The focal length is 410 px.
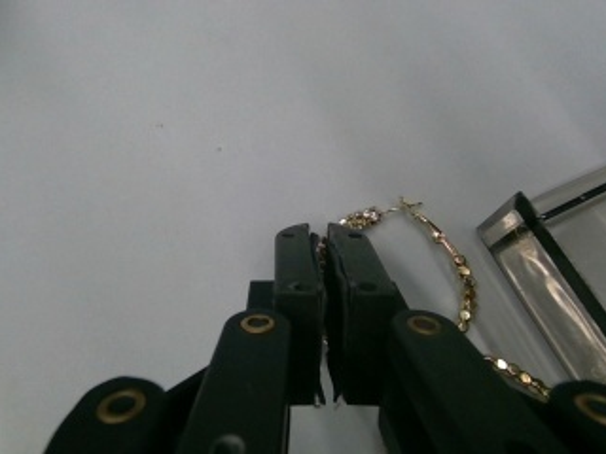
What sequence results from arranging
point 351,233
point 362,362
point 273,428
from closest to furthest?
point 273,428
point 362,362
point 351,233

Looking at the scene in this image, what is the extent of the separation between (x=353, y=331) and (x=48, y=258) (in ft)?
0.33

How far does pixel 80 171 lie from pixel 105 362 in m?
0.06

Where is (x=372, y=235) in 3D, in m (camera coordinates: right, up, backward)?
(0.019, -0.002, -0.115)

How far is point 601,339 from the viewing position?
0.10 meters

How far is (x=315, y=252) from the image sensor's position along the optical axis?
0.302ft

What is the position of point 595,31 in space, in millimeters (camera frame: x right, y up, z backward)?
(85, 57, -125)

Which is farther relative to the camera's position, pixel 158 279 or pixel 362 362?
pixel 158 279

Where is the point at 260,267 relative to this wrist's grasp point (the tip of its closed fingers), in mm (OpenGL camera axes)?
(-13, -3, -2)

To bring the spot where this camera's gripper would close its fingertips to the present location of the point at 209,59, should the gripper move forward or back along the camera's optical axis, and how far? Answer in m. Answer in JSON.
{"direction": "forward", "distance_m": 0.022}

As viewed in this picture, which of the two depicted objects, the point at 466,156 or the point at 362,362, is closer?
the point at 362,362

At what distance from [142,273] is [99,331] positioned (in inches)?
0.81

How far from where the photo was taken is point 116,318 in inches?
4.51

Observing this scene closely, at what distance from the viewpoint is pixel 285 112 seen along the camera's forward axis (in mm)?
127

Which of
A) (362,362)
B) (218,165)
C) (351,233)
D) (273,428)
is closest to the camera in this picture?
(273,428)

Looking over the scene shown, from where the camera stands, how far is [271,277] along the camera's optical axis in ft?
0.36

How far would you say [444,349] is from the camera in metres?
0.06

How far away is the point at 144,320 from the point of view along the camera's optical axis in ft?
0.37

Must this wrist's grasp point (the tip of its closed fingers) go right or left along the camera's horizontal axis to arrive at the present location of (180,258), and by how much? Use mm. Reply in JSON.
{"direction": "left", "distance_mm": 37}

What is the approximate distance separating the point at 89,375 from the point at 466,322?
10.3 centimetres

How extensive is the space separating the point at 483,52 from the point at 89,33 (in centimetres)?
13.3

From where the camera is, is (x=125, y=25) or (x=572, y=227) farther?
(x=125, y=25)

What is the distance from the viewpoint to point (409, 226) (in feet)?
0.38

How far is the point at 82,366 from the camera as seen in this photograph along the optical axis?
4.40 inches

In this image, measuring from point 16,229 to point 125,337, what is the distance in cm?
5.3

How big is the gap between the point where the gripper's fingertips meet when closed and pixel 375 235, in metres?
0.02

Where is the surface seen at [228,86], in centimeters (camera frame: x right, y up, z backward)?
(-2.4, 4.6, -13.1)
